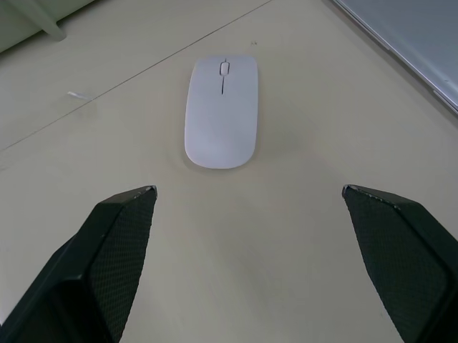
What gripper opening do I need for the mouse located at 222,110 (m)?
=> 0.068
